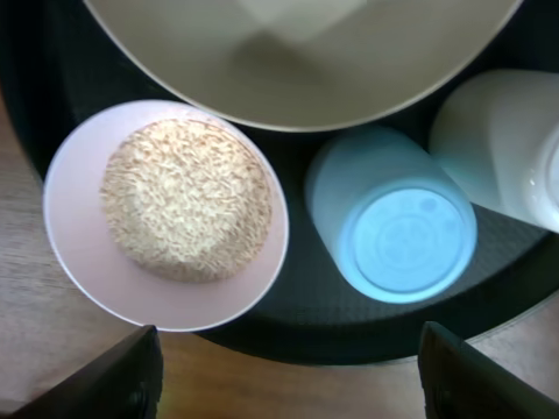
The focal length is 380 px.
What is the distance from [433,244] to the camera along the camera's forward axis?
0.473ft

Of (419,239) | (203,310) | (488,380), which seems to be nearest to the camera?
(488,380)

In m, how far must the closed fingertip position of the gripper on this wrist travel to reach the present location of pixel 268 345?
0.166

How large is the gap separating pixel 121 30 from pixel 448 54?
0.476ft

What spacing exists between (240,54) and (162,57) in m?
0.044

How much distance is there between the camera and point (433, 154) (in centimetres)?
21.0

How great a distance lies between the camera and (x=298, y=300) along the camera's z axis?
9.91 inches

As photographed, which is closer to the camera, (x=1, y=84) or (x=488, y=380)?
(x=488, y=380)

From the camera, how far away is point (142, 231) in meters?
0.223

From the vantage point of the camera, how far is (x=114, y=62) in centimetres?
21.3

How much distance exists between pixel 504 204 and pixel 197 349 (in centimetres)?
21.8

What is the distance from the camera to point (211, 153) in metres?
0.208

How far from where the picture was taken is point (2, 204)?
0.245 m

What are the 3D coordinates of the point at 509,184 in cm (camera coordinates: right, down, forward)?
(9.3, -1.0, 14.8)

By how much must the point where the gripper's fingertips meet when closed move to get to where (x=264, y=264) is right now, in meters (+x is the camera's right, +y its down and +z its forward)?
(-0.011, -0.003, 0.114)

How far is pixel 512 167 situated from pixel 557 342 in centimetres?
18.3

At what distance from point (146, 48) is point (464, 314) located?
0.794 feet

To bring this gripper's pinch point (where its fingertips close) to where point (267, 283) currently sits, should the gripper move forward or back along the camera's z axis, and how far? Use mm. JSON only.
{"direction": "forward", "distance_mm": 101}

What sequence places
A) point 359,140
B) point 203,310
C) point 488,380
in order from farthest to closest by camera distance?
point 203,310
point 359,140
point 488,380

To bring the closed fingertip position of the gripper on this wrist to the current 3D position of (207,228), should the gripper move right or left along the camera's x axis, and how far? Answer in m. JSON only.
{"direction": "left", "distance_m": 0.044}

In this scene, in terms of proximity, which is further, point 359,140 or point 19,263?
point 19,263

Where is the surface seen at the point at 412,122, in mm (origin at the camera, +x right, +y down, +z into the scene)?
(76, -50, 213)

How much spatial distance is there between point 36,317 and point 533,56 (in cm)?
35.4

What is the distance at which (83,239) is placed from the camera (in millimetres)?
208

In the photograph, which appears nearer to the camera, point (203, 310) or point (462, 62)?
point (462, 62)

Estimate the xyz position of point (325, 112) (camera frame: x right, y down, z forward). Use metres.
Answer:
(0.021, -0.045, 0.173)

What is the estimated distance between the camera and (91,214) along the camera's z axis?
0.216 m
